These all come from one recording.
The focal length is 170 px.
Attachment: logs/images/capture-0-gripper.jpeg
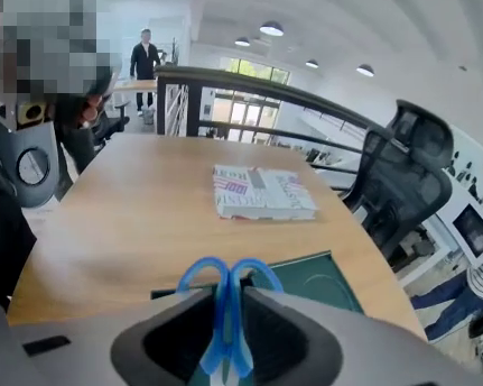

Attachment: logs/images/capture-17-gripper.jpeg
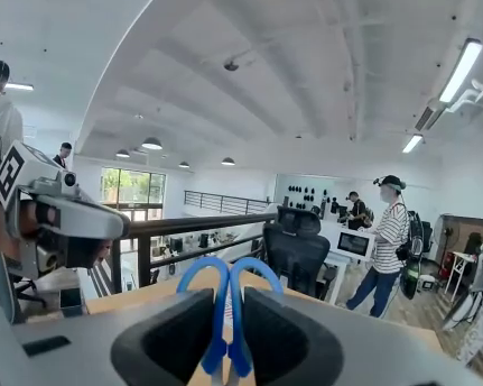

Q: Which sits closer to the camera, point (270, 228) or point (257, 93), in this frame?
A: point (270, 228)
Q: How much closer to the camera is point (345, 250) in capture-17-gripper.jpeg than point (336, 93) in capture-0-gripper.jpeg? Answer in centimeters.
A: 381.0 centimeters
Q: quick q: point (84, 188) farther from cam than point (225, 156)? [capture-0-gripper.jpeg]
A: no
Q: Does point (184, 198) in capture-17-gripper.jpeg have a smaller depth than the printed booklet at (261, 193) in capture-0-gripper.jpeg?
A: no
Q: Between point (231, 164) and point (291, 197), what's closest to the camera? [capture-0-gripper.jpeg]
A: point (291, 197)
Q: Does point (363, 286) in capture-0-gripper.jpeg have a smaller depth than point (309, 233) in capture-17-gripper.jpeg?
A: yes
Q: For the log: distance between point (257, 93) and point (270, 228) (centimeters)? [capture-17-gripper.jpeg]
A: 359.7 centimeters
